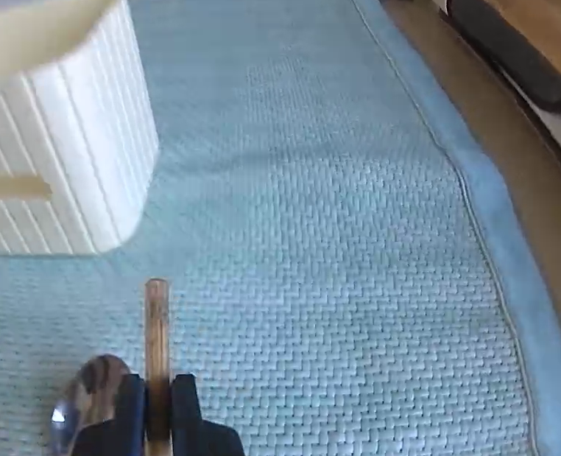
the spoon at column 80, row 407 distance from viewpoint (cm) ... 16.9
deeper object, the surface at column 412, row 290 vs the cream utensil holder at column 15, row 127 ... surface at column 412, row 290
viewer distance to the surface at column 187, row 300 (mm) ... 233
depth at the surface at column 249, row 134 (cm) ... 34.0
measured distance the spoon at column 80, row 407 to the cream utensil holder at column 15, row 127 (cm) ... 13.2
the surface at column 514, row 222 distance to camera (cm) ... 28.4
